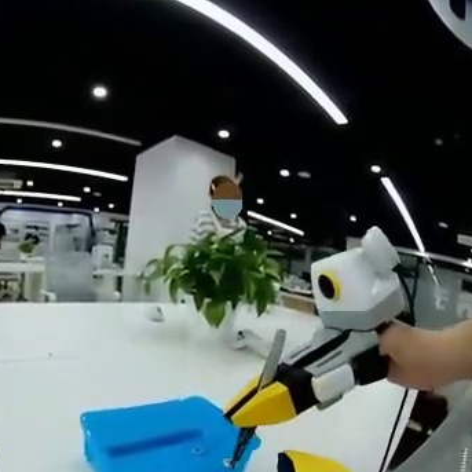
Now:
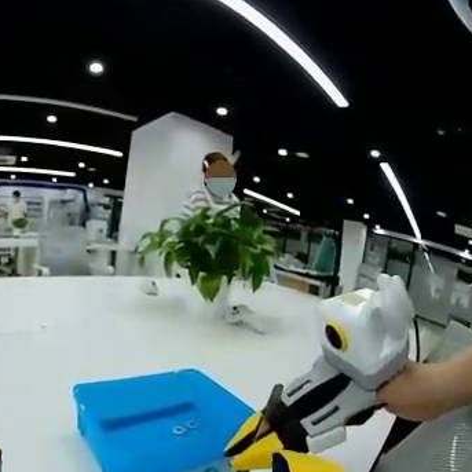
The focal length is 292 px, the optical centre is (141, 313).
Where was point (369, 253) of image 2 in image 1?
hidden
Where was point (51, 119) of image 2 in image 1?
[56, 143]
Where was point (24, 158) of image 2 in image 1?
[30, 183]
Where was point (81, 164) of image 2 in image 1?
[87, 189]
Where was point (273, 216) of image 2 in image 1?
[277, 238]
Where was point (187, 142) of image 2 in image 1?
[191, 166]
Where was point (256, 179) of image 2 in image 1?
[260, 201]
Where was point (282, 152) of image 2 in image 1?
[284, 172]
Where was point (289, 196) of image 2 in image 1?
[293, 216]
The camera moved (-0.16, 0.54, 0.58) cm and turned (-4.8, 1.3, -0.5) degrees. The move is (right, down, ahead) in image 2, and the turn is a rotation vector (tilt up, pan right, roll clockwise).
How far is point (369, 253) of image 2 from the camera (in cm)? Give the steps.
Match in image 1: hidden, so can't triangulate
Depth ≈ 406.0 cm
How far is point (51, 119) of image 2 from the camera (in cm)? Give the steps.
Match in image 1: (56, 143)
Lens distortion: too large to triangulate
Depth ≈ 353.4 cm
